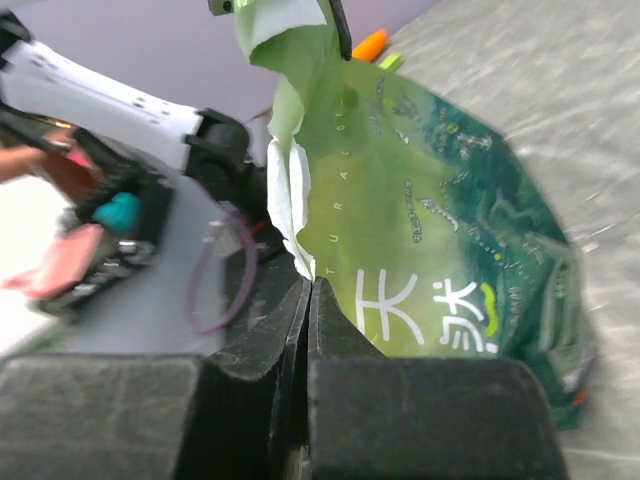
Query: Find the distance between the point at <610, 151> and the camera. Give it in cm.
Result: 32.1
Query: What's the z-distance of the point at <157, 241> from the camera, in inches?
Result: 27.5
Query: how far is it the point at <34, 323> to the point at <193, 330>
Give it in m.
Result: 0.513
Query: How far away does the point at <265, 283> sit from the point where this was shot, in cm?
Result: 48.0
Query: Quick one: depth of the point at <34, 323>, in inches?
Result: 31.2
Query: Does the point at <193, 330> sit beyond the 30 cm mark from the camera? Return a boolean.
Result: True
